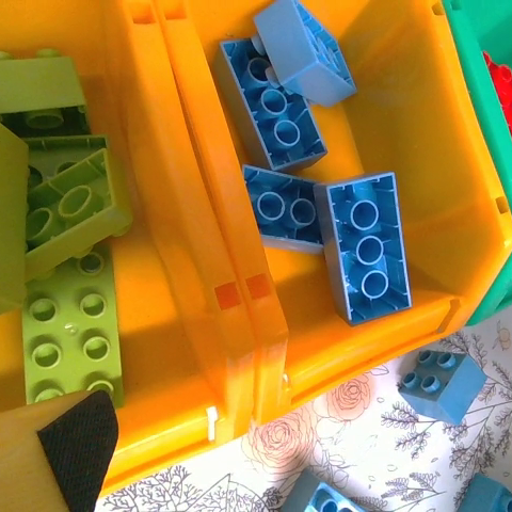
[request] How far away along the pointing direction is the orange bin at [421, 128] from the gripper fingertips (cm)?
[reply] 13.2 centimeters
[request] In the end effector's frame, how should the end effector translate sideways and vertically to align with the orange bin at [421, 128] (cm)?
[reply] right by 5.1 centimeters and up by 4.1 centimeters
